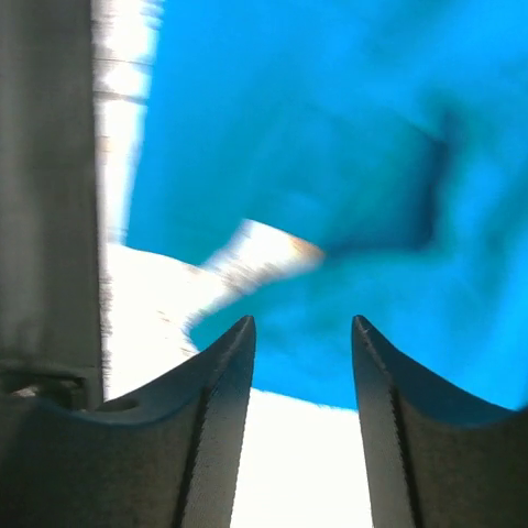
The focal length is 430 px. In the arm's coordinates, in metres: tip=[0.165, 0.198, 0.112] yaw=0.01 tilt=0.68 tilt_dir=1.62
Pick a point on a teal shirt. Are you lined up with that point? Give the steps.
Teal shirt: pixel (461, 147)
Spot straight below the gripper: (310, 269)
Gap right in the picture: about 0.080 m
Gap up in the picture: about 0.066 m
Picture right, in the arm's axes = (cos(yaw), sin(yaw)) = (cos(0.01), sin(0.01)) = (1.000, 0.010)
Picture up, in the arm's axes = (-sin(yaw), cos(yaw)) = (-0.010, 1.000)
Move = gap right * picture right + gap up * picture up = 0.080 * (1.000, 0.010) + 0.066 * (-0.010, 1.000) = (0.079, 0.067) m
Goal = tip + move = (0.165, 0.198) + (0.079, 0.067) = (0.244, 0.265) m
Distance to move = sqrt(0.079^2 + 0.067^2) = 0.104 m
Lined up (within 0.02 m)? 0.104 >= 0.02, so no
